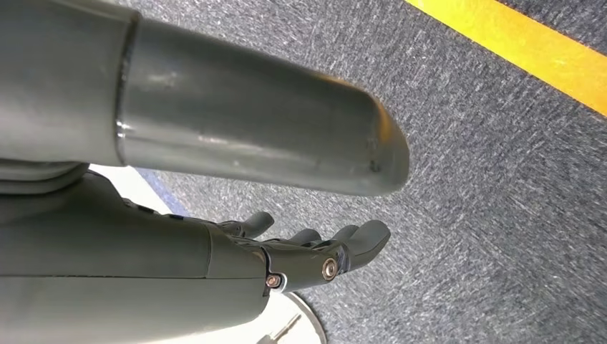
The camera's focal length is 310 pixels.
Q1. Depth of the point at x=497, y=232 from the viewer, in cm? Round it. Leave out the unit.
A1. 66

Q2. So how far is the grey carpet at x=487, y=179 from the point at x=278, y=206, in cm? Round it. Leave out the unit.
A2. 61

